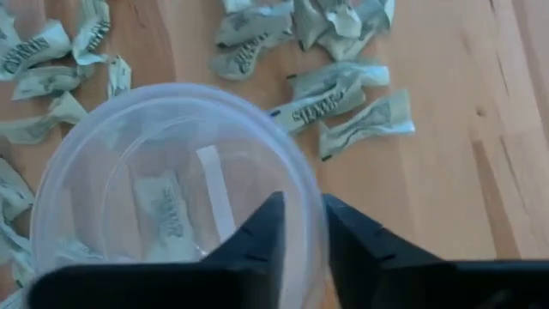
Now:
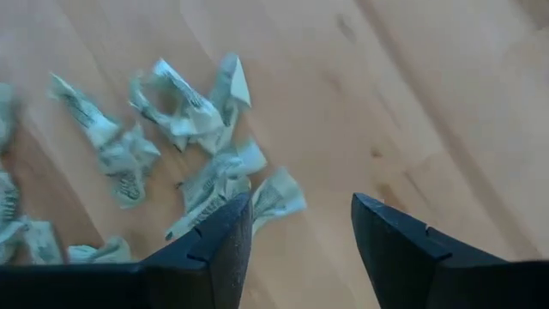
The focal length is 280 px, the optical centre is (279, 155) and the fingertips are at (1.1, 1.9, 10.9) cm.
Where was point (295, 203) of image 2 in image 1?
[402, 126]
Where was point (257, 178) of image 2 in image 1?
[372, 95]
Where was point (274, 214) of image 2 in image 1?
[381, 129]
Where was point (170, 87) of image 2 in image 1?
out of view
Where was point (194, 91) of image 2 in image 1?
out of view
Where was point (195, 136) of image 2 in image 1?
[332, 33]
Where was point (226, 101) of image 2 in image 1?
[371, 17]
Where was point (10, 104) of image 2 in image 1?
out of view
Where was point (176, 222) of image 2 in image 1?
[284, 104]
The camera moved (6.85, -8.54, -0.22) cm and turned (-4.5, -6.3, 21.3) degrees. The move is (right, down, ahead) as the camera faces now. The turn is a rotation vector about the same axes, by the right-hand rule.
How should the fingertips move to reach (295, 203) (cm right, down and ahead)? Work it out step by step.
In image 1: (402, 126)
Lens distortion: small
With the camera's turn undone = (402, 126) rotated by (4.5, 6.3, -21.3) degrees = (418, 50)
Disparity in y = 50 - 203 = -153 px
Pixels from centre = 50 - 155 = -105 px
Depth = (focal length * move down - pixels from centre * move ahead) / disparity = (280 * (-8.54) - (-105) * (-0.22)) / (-153) = (-2391.2 - 23.1) / (-153) = -2414.3 / (-153) = 15.8 cm
Right of the camera = (x - centre x) * depth / focal length = (295 - 279) * 15.8 / 280 = 0.9 cm
Down from the camera = (y - centre y) * depth / focal length = (203 - 155) * 15.8 / 280 = 2.7 cm
Offset = (right, down, depth) - fingertips = (0.9, 2.7, 15.8) - (1.1, 1.9, 10.9) = (-0.2, 0.8, 4.9) cm
Between the fingers? no
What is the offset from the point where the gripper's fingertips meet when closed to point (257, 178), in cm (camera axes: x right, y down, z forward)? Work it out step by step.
In image 1: (372, 95)
Lens distortion: small
With the camera's turn undone = (372, 95) rotated by (4.5, 6.3, -21.3) degrees = (375, 31)
Disparity in y = 31 - 178 = -147 px
Pixels from centre = 31 - 155 = -124 px
Depth = (focal length * move down - pixels from centre * move ahead) / disparity = (280 * (-8.54) - (-124) * (-0.22)) / (-147) = (-2391.2 - 27.28) / (-147) = -2418.48 / (-147) = 16.5 cm
Right of the camera = (x - centre x) * depth / focal length = (257 - 279) * 16.5 / 280 = -1.3 cm
Down from the camera = (y - centre y) * depth / focal length = (178 - 155) * 16.5 / 280 = 1.4 cm
Offset = (right, down, depth) - fingertips = (-1.3, 1.4, 16.5) - (1.1, 1.9, 10.9) = (-2.4, -0.5, 5.6) cm
Between the fingers? no
